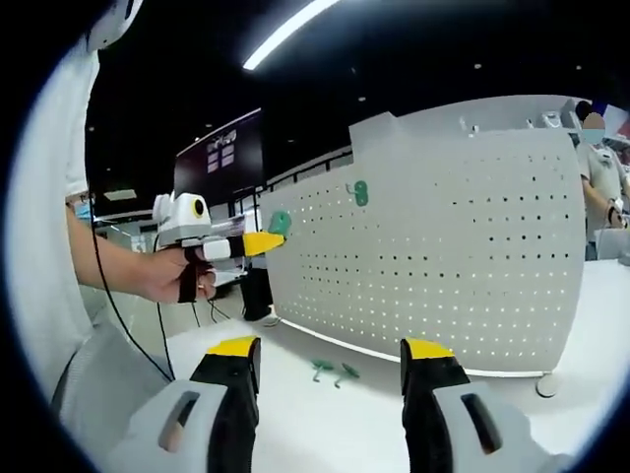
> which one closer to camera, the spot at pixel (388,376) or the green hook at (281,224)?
green hook at (281,224)
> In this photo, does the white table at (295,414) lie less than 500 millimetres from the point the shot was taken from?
yes
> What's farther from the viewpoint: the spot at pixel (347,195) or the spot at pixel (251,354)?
spot at pixel (347,195)
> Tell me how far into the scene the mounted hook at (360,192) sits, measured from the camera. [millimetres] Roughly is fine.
352
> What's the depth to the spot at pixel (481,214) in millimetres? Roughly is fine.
224
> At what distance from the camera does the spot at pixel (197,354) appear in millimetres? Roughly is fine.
388
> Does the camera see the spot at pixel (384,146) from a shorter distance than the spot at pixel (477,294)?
no
